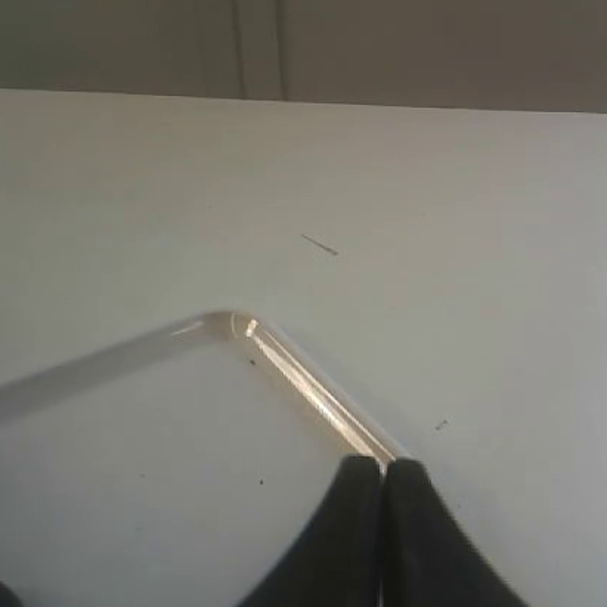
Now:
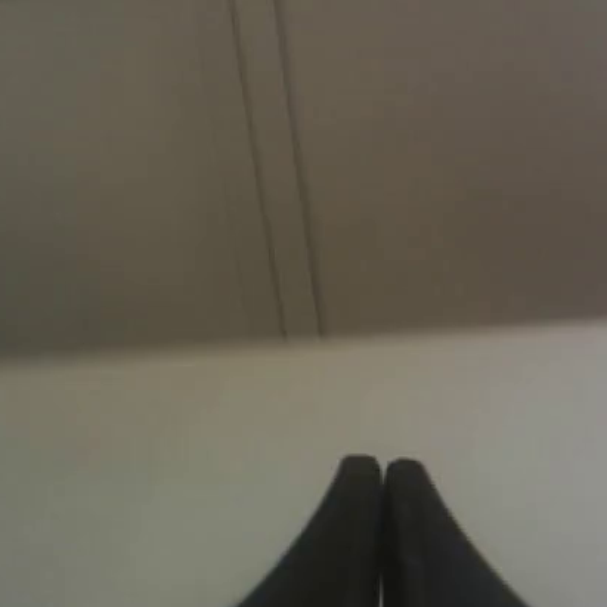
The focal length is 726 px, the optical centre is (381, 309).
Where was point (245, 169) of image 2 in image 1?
out of view
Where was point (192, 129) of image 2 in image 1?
out of view
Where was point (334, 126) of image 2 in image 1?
out of view
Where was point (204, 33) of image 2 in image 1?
out of view
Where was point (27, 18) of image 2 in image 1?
out of view
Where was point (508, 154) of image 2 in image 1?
out of view
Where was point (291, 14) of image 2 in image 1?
out of view
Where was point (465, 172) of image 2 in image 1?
out of view
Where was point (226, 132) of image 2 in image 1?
out of view
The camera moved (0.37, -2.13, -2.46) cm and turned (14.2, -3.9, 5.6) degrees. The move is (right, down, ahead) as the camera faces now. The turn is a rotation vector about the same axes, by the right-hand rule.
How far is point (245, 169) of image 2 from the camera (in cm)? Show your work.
In image 1: out of view, so can't triangulate
Depth ~ 57.8 cm
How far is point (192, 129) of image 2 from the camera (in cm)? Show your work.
In image 1: out of view, so can't triangulate
Depth ~ 56.8 cm
